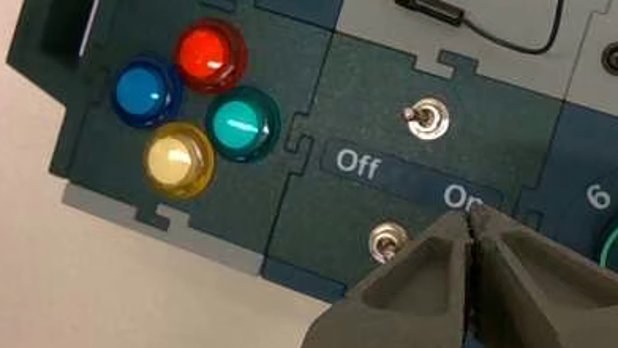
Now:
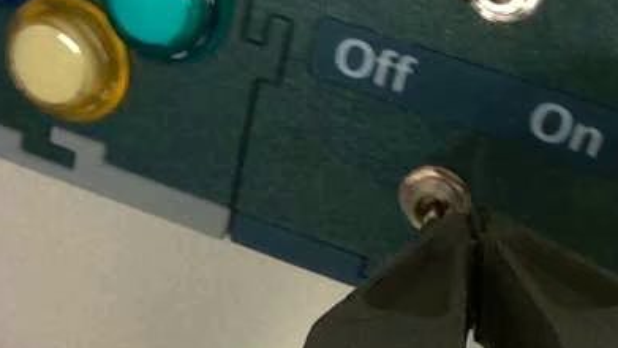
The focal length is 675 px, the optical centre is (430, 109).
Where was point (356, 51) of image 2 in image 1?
[348, 156]
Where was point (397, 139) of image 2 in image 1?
[368, 207]
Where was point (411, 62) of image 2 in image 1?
[378, 162]
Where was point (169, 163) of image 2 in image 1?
[230, 225]
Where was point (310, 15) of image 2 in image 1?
[324, 135]
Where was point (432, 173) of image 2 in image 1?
[388, 227]
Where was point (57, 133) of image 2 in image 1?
[161, 208]
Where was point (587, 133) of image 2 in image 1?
[474, 201]
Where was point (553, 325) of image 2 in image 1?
on the gripper
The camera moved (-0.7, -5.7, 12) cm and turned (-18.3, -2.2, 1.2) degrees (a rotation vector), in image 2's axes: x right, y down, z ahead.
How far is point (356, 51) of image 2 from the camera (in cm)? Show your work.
Match in image 1: (348, 156)
Lens distortion: small
Without the rotation = (348, 156) rotated by (18.3, 2.2, -1.2) degrees = (371, -62)
Disparity in y = -62 - 51 = -113 px
Pixels from centre = -62 - 109 = -171 px
Depth = (focal length * move down - pixels from centre * move ahead) / disparity = (675 * (-5.7) - (-171) * 12) / (-113) = (-3847.5 - (-2052)) / (-113) = -1795.5 / (-113) = 15.9 cm
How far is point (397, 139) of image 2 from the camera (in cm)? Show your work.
Match in image 1: (368, 207)
Lens distortion: small
Without the rotation = (368, 207) rotated by (18.3, 2.2, -1.2) degrees = (394, -9)
Disparity in y = -9 - 139 = -148 px
Pixels from centre = -9 - 109 = -118 px
Depth = (focal length * move down - pixels from centre * move ahead) / disparity = (675 * (-5.7) - (-118) * 12) / (-148) = (-3847.5 - (-1416)) / (-148) = -2431.5 / (-148) = 16.4 cm
